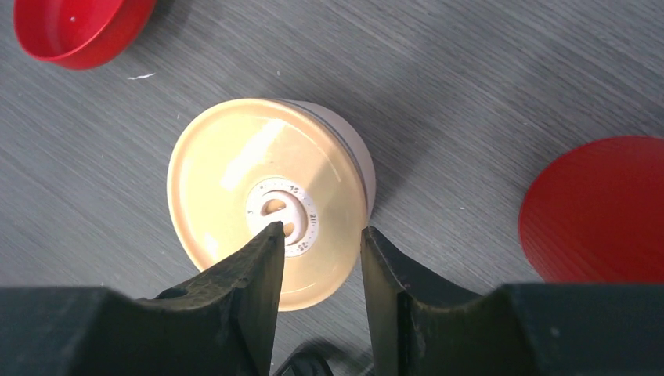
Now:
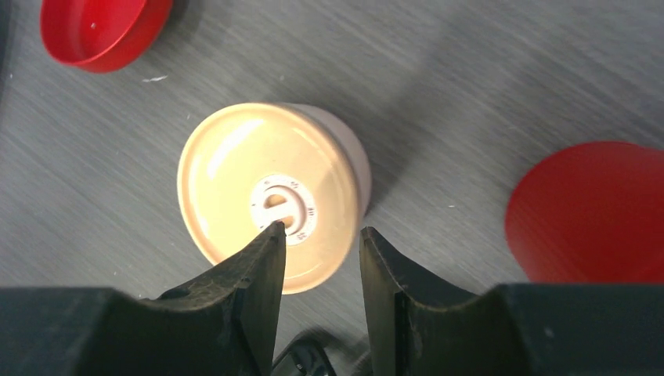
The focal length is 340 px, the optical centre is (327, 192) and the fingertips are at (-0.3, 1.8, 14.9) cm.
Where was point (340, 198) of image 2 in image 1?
[345, 203]
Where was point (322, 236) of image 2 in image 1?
[325, 247]
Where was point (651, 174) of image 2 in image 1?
out of view
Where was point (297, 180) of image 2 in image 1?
[297, 184]
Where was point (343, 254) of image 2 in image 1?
[348, 267]
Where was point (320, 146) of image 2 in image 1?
[322, 145]
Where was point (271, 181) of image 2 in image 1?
[268, 185]
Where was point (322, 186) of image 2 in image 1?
[324, 190]
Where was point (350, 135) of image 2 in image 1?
[353, 133]
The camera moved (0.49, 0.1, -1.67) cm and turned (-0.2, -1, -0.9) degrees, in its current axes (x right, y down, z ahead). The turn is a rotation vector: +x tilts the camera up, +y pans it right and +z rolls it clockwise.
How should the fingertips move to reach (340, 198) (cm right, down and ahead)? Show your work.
Match in image 1: (345, 203)
Lens distortion: small
Corrected for the turn = (345, 203) rotated by (0.2, 1, 0.9) degrees = (351, 202)
Disparity in x = 351 - 340 = 11 px
Pixels from centre = 351 - 327 = 24 px
Depth = (focal length * move right - pixels from centre * move ahead) / disparity = (340 * 0.49 - 24 * (-1.67)) / 11 = (166.6 - (-40.08)) / 11 = 206.68 / 11 = 18.8 cm
Right of the camera = (x - centre x) * depth / focal length = (340 - 327) * 18.8 / 340 = 0.7 cm
Down from the camera = (y - centre y) * depth / focal length = (198 - 192) * 18.8 / 340 = 0.3 cm
Offset = (right, down, depth) - fingertips = (0.7, 0.3, 18.8) - (-0.3, 1.8, 14.9) = (1.0, -1.5, 3.9) cm
Would closing now pinch that exact spot? no
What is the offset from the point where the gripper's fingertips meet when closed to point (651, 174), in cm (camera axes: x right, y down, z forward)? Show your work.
Match in image 1: out of view, so can't triangulate
Depth by eye ≈ 13.4 cm
Right of the camera = (x - centre x) * depth / focal length = (651 - 327) * 13.4 / 340 = 12.8 cm
Down from the camera = (y - centre y) * depth / focal length = (174 - 192) * 13.4 / 340 = -0.7 cm
Offset = (right, down, depth) - fingertips = (12.8, -0.7, 13.4) - (-0.3, 1.8, 14.9) = (13.1, -2.5, -1.5) cm
Would closing now pinch that exact spot? no
